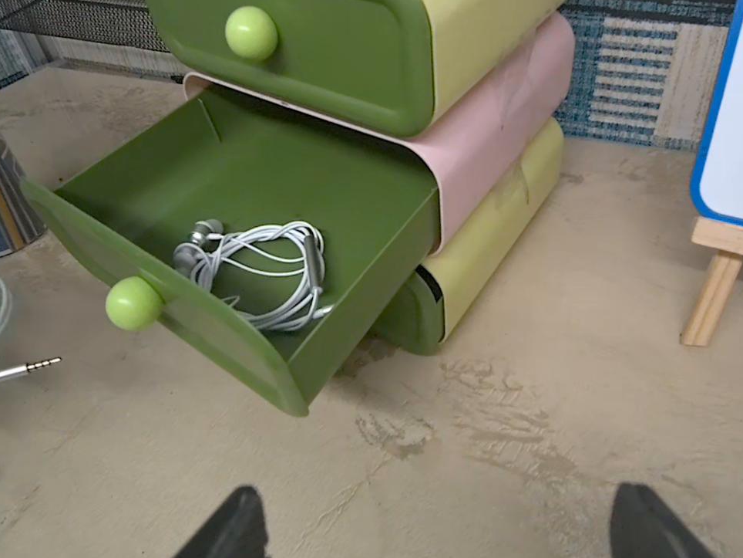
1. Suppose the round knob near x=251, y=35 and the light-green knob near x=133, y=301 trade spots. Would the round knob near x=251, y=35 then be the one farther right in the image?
no
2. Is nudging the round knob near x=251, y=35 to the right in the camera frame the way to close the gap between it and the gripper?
yes
